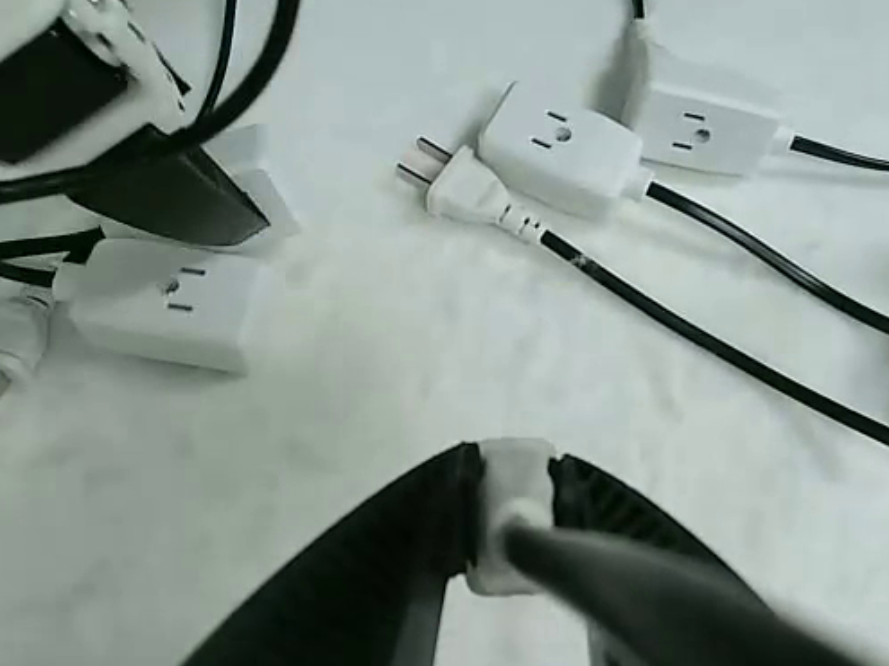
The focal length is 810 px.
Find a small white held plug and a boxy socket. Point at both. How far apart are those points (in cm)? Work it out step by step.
Small white held plug: at (505, 543), depth ≈ 11.3 cm
Boxy socket: at (555, 149), depth ≈ 25.9 cm
Offset in the image plane ≈ 9.0 cm
Depth offset = 25.9 - 11.3 = 14.6 cm
Distance = √(offset in the image plane² + depth offset²) = √(9.0² + 14.6²) = 17.2 cm
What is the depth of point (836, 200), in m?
0.292
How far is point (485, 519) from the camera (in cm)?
11.8
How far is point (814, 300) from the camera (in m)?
0.274
